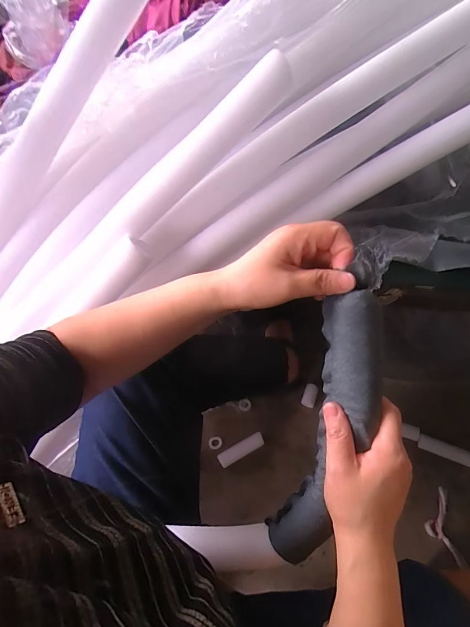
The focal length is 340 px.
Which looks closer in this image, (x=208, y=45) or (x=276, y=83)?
(x=276, y=83)

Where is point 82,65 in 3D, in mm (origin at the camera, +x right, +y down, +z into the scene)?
(-190, -308, 475)

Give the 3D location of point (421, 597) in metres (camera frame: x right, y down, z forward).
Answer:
(0.255, 0.389, 0.404)

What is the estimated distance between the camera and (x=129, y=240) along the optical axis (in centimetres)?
44.4

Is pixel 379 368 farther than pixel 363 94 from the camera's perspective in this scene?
No

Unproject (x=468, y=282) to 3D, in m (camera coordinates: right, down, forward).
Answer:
(0.339, -0.043, 0.469)

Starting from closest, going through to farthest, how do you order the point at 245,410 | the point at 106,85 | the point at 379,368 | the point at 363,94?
1. the point at 379,368
2. the point at 363,94
3. the point at 106,85
4. the point at 245,410

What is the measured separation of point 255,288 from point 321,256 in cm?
7.0

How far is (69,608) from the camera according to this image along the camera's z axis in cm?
18.2

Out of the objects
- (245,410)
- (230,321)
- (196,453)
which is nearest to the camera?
(196,453)

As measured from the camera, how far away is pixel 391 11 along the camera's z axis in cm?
47.6

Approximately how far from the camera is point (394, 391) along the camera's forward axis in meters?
1.000

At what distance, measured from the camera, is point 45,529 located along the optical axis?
215 millimetres

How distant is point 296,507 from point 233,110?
434 mm

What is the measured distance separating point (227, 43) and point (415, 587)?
2.530ft

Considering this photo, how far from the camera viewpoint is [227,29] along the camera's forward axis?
0.463m

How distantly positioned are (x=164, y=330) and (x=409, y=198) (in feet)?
1.511

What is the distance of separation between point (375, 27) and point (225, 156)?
280 mm

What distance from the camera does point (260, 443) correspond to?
101.1cm

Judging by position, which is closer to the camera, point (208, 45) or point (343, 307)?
point (343, 307)

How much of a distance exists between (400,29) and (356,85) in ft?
0.525

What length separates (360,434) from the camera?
27.6cm

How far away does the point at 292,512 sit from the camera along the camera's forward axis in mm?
316
